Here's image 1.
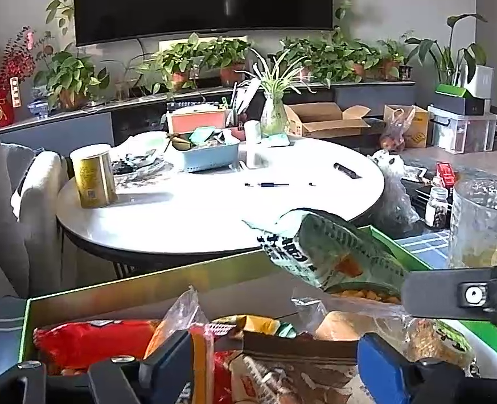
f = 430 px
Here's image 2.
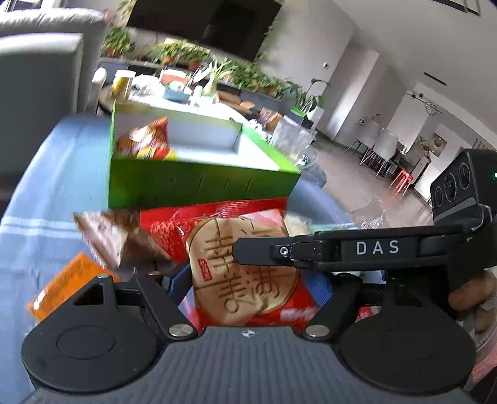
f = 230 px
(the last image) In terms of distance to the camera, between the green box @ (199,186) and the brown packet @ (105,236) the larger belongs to the green box.
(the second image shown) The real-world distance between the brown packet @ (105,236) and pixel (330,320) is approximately 181 mm.
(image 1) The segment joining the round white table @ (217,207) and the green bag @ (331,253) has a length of 575 mm.
